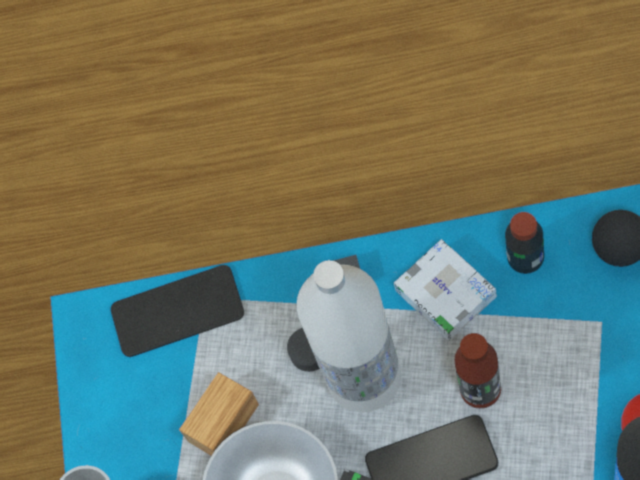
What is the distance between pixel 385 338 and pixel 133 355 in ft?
1.173

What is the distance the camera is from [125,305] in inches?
79.24

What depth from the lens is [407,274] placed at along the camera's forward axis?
195.7 centimetres

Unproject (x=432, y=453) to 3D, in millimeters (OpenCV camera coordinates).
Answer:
(128, 242, 1885)

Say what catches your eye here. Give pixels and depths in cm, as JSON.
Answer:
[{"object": "ball", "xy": [617, 238], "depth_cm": 190.0}, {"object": "bottle", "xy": [477, 371], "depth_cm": 180.5}]

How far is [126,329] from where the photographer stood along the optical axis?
200.0 centimetres

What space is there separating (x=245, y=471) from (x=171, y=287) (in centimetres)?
25.3

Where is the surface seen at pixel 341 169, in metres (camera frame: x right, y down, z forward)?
(0.038, -0.125, 2.941)

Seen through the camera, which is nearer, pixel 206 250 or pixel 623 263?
pixel 623 263

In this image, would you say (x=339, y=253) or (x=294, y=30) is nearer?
(x=339, y=253)

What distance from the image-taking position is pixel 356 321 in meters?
1.702

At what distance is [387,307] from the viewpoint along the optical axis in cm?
197.3

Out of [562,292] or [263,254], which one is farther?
[263,254]

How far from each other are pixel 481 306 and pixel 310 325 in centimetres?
30.2

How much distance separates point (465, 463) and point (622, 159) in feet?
3.711

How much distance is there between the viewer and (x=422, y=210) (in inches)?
113.66

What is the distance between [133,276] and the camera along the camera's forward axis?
2.913 meters

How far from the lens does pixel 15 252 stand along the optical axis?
2.964 metres
